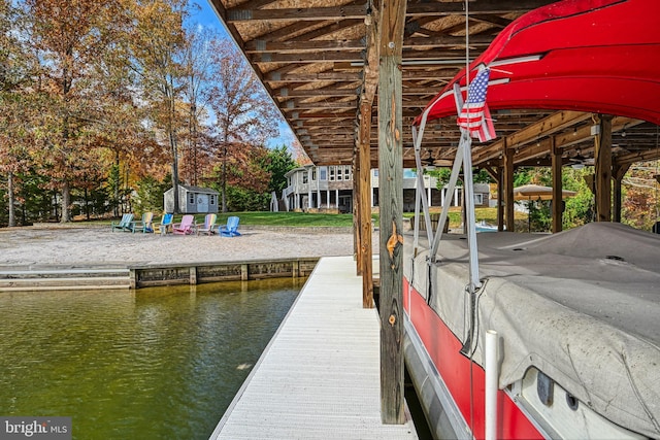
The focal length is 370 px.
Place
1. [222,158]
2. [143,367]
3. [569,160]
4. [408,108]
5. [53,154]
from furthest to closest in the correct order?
[222,158]
[53,154]
[569,160]
[408,108]
[143,367]

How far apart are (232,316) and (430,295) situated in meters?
4.83

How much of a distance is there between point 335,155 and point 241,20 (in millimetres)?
6791

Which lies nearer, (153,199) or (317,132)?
(317,132)

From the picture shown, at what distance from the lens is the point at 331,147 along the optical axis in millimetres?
8531

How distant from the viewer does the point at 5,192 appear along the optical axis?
18.2 metres

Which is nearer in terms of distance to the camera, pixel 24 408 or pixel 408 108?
pixel 24 408

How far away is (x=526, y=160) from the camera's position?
907 centimetres

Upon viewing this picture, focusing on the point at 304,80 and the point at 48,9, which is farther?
the point at 48,9

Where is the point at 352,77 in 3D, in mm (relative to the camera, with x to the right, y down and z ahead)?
(246, -1578, 4156)

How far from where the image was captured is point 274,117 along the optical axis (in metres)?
26.1

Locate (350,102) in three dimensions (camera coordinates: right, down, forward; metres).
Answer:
(0.27, -1.60, 5.10)

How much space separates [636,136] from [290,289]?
24.8ft

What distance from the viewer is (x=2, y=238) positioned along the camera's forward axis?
1405 cm

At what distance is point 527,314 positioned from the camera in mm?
1277

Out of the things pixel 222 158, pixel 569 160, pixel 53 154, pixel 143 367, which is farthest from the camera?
pixel 222 158

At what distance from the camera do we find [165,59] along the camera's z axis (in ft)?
69.2

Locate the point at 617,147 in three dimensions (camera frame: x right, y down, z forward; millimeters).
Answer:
(6422, -1614, 8383)

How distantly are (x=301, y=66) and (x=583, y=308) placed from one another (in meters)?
3.60

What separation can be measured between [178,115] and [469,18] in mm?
20700

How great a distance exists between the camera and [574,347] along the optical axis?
39.1 inches

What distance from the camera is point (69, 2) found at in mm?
17328

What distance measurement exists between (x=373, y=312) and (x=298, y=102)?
3016 mm
